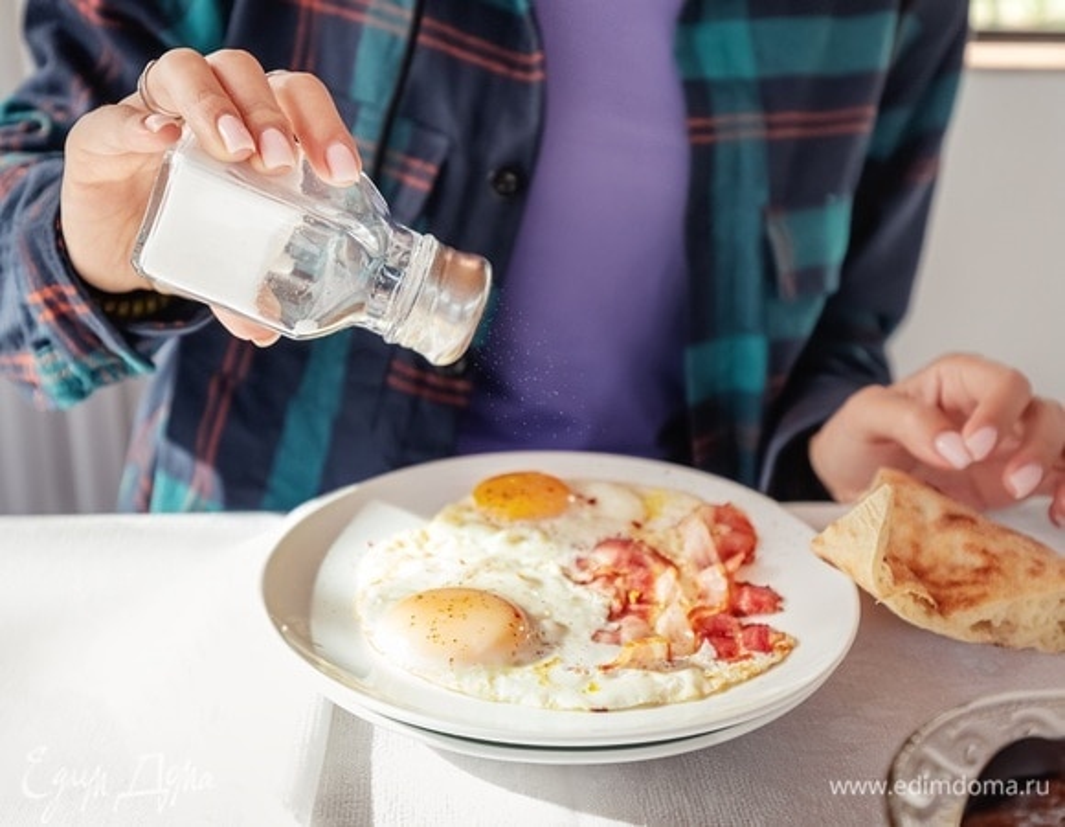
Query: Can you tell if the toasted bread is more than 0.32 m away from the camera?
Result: yes
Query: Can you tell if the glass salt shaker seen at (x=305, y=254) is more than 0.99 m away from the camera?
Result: no
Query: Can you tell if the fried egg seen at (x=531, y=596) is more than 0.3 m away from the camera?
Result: yes
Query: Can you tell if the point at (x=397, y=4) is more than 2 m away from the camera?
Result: no
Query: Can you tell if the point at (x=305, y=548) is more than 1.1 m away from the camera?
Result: no
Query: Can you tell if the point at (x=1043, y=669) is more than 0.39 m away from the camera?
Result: yes
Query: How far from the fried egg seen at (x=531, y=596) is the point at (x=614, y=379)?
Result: Best guess: 0.266 m.
